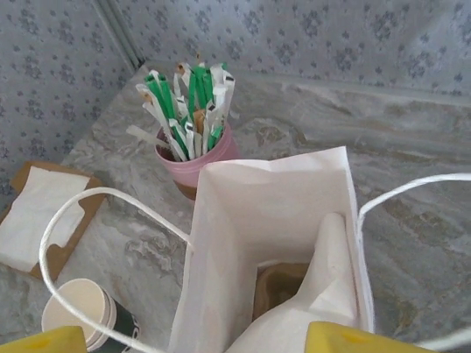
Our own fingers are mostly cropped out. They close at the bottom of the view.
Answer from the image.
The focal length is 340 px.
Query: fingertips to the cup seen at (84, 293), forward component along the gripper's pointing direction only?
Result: about 273mm
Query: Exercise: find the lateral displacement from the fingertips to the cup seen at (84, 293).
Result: 135mm to the left
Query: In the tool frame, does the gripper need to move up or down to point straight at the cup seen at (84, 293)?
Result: down
